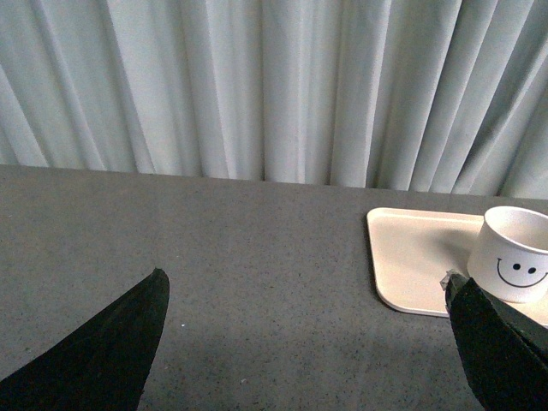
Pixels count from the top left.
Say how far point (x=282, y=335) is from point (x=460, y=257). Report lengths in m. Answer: 0.289m
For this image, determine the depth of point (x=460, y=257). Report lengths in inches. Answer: 19.0in
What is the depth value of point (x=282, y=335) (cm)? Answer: 36.6cm
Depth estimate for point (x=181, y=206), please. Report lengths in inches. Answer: 23.8in
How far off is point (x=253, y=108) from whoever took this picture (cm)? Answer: 63.5cm
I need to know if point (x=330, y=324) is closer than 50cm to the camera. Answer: Yes
